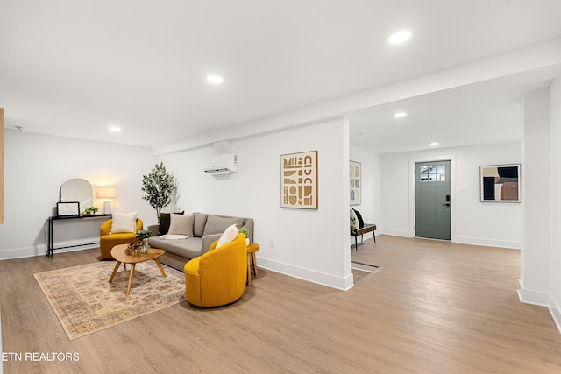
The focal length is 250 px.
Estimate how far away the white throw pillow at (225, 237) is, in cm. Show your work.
Opposite edges: (235, 224), (215, 248)
Actual size ~ 37.4 cm
Apparent size = sqrt((235 - 215)**2 + (248 - 224)**2) = 31 px
Depth = focal length * actual size / apparent size = 250 * 37.4 / 31 = 301.6 cm
